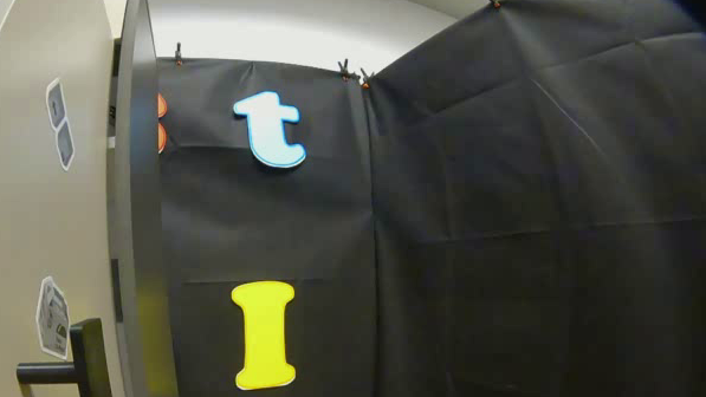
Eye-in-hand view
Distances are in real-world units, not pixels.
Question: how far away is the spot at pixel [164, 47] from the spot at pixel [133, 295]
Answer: Roughly 106.4 centimetres.

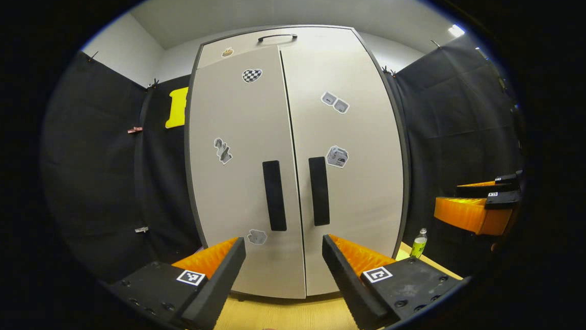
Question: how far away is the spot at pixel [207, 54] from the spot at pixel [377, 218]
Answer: Roughly 69.7 centimetres.

